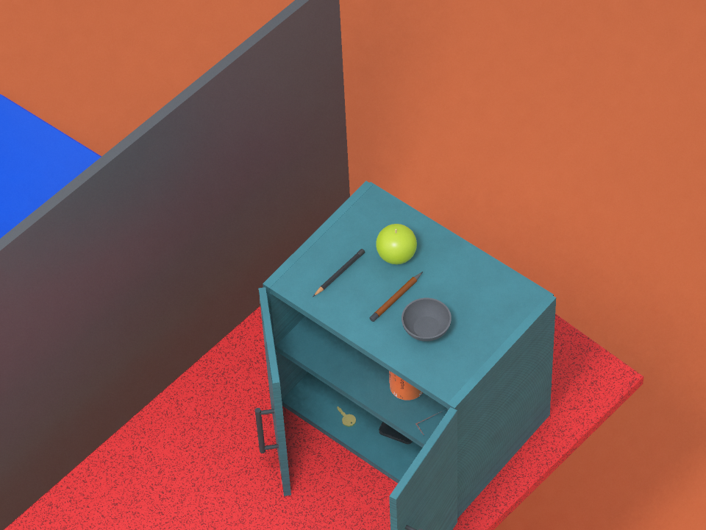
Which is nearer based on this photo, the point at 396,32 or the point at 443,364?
the point at 443,364

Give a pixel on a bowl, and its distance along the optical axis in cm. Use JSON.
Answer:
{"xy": [426, 319], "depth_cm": 460.3}

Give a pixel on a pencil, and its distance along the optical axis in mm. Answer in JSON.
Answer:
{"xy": [340, 271], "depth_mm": 4665}

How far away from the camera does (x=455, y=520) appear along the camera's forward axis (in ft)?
15.695

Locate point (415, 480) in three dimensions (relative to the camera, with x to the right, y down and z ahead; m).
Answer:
(0.109, 0.374, 4.444)

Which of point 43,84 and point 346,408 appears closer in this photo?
point 346,408

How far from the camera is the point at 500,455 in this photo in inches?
189.93

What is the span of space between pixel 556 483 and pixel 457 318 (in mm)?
1133

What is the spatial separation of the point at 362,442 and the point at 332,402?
4.34 inches

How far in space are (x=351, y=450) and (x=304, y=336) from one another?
0.250m

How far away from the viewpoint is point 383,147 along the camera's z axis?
6218mm

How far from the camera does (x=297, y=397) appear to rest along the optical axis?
4.965 meters

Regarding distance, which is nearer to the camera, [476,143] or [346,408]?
[346,408]

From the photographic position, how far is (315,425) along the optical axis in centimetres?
493.4

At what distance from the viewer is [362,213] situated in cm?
475.5

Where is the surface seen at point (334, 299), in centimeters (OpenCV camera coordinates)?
(-3.3, 6.2, 464.0)

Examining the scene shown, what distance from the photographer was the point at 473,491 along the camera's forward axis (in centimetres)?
480.4

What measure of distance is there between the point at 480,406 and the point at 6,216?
1.413m

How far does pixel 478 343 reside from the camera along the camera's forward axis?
4.573 meters
